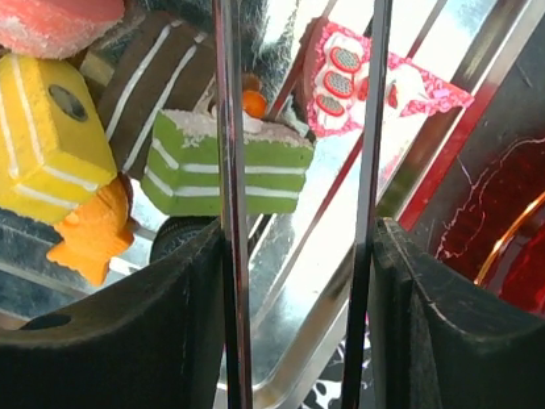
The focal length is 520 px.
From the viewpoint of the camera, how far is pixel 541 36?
0.761 feet

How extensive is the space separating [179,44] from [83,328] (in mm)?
151

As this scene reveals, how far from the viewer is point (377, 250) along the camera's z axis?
0.116m

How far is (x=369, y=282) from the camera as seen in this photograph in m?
0.132

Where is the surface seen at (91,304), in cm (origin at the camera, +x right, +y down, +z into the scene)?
(-2.8, 1.6, 8.6)

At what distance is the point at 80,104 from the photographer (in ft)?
0.674

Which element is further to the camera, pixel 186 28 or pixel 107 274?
pixel 107 274

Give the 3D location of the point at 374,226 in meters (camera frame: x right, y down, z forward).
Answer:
(0.026, 0.006, 0.131)

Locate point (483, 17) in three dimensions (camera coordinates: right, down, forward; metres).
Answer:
(0.098, -0.087, 0.227)

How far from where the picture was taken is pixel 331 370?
0.297 meters

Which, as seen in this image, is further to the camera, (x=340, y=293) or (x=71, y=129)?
(x=340, y=293)

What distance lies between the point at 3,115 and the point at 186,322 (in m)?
0.141

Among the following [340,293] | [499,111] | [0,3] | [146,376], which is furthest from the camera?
[340,293]

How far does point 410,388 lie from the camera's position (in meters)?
0.082

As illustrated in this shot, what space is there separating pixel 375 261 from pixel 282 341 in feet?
0.581

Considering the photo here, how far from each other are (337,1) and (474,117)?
83mm

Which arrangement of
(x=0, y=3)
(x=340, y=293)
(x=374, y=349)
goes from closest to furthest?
(x=374, y=349), (x=0, y=3), (x=340, y=293)

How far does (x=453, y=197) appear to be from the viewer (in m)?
0.261

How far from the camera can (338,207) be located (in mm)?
259

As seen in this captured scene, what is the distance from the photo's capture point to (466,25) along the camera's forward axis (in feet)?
0.748

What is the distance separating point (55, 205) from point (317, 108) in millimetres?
103

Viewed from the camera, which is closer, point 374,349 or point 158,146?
point 374,349
